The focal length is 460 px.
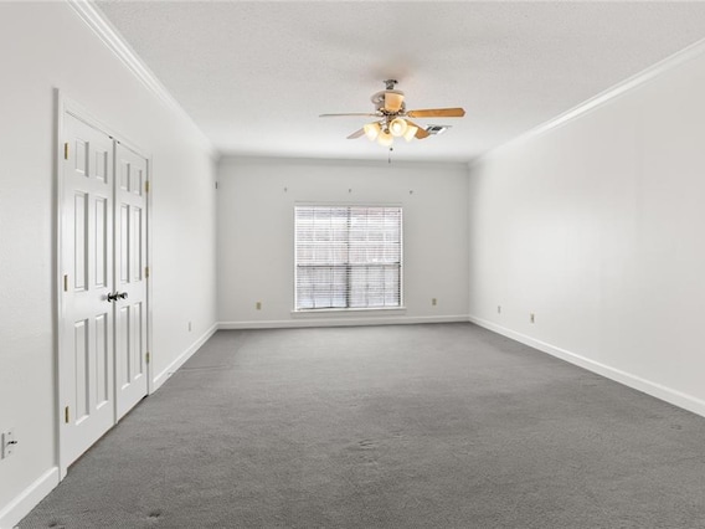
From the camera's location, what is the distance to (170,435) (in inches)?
123

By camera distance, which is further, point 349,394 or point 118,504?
point 349,394

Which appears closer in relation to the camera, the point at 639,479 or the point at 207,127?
the point at 639,479

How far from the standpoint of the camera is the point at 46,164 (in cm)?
238

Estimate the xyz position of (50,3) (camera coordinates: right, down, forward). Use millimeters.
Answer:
(-1573, -1361, 2426)

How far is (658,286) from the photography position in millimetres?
3800

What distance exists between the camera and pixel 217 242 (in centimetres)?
728

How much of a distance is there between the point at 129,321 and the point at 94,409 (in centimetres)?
78

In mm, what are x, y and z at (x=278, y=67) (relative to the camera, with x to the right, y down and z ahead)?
(-597, -1592, 3744)

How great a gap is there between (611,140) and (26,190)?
4646mm

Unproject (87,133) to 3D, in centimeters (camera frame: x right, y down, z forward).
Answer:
(-162, -80, 285)

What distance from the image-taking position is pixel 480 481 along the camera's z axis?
245 cm

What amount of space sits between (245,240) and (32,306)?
5.14 m

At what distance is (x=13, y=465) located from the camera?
2.11 metres

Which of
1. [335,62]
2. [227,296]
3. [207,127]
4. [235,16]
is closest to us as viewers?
[235,16]

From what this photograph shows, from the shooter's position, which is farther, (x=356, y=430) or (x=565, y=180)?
(x=565, y=180)

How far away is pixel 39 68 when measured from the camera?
233 cm

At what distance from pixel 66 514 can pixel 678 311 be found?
4.23m

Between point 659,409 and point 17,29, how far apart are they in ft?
15.4

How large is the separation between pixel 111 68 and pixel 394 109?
2144 mm

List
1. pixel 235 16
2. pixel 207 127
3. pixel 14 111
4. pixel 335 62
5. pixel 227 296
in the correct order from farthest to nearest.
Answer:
pixel 227 296
pixel 207 127
pixel 335 62
pixel 235 16
pixel 14 111

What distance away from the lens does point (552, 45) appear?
3.33 m

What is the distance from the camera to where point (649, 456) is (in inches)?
108
